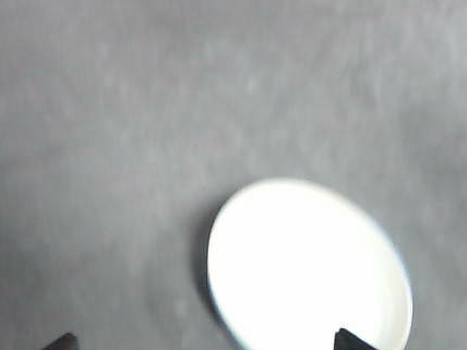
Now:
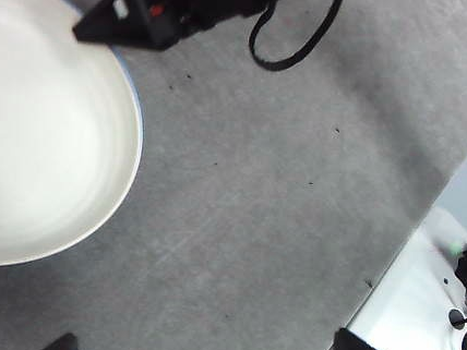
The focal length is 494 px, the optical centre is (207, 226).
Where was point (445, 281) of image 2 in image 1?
out of view
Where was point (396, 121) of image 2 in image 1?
out of view
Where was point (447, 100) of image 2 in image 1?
out of view
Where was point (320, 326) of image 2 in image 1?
out of view
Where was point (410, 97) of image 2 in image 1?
out of view
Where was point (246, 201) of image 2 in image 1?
out of view
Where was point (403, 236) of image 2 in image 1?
out of view
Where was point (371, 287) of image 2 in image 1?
out of view
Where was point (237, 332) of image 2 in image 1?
out of view
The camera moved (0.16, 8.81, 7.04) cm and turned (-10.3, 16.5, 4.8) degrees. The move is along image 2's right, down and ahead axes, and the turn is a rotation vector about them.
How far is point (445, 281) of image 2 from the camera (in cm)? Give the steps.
Match in image 1: out of view, so can't triangulate
Depth ≈ 50.1 cm
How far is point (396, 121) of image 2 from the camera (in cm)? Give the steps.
Match in image 1: out of view, so can't triangulate
Depth ≈ 56.1 cm
